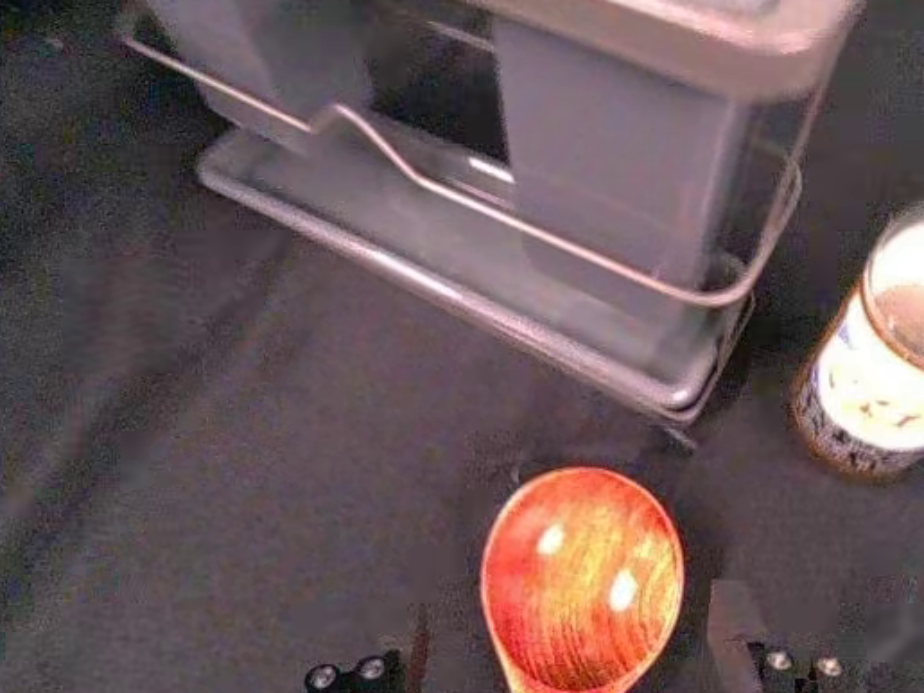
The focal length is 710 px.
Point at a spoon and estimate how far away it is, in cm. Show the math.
Position in the image: (584, 577)
Edges: (489, 629), (682, 580)
Span in the image = sqrt((682 - 489)^2 + (629 - 580)^2) = 199 px
Actual span ≈ 5.8 cm
Distance from the camera = focal length * actual span / span in the image = 710 * 5.8 / 199 = 20.7 cm
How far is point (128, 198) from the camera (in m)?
0.32
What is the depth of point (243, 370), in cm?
27.7
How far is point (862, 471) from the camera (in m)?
0.23
